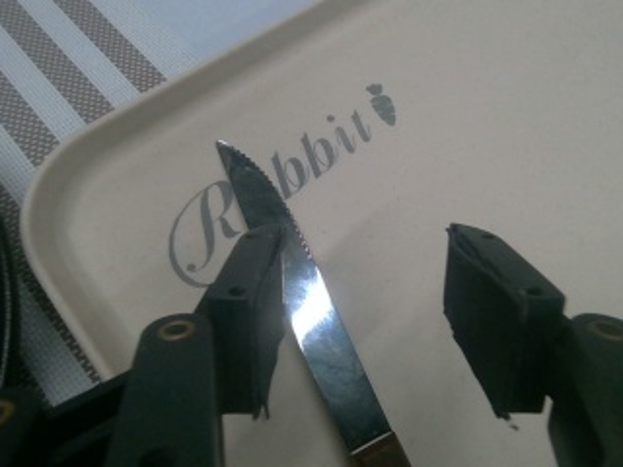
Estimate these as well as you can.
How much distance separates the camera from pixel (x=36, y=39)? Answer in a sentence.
Along the camera's viewing axis, pixel (x=36, y=39) is 17.1 cm out.
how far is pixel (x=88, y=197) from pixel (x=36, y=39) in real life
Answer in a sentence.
The distance separating pixel (x=36, y=39) and pixel (x=88, y=197) is roughly 8.2 cm.
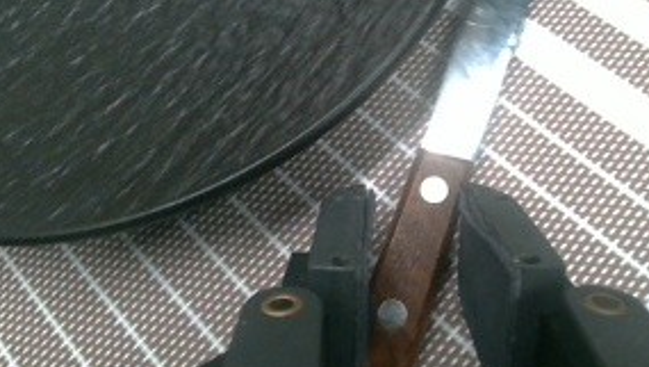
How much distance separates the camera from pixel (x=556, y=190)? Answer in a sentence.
Along the camera's viewing axis, pixel (x=556, y=190) is 11.2 cm out.
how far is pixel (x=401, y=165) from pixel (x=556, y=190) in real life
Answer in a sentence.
The distance separating pixel (x=556, y=190) and pixel (x=401, y=165) is roughly 3.7 cm.
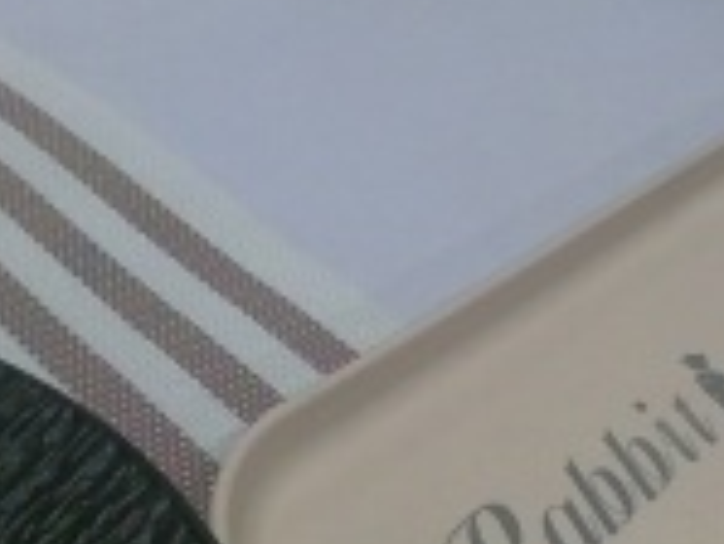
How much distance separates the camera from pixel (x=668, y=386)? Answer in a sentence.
Along the camera's viewing axis, pixel (x=668, y=386) is 24.2 cm out.
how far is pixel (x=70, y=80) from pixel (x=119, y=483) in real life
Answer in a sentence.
The distance separating pixel (x=119, y=483) and pixel (x=70, y=80) is roughly 17.8 cm.
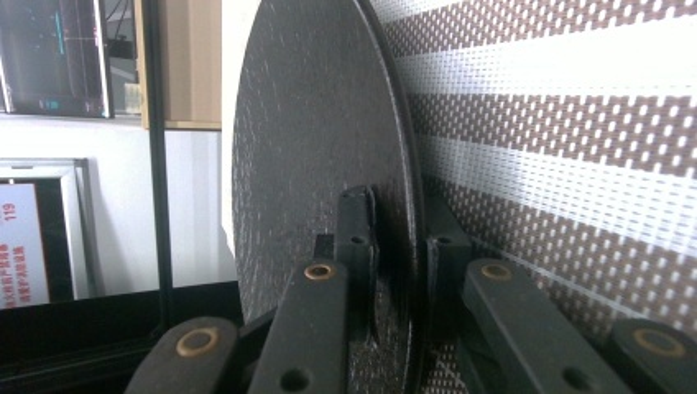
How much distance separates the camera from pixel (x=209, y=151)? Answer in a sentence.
Along the camera's viewing axis, pixel (x=209, y=151) is 135.9 cm out.
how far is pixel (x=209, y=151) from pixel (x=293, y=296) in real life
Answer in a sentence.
The distance separating pixel (x=293, y=296) and pixel (x=209, y=151) is roughly 141.2 cm.
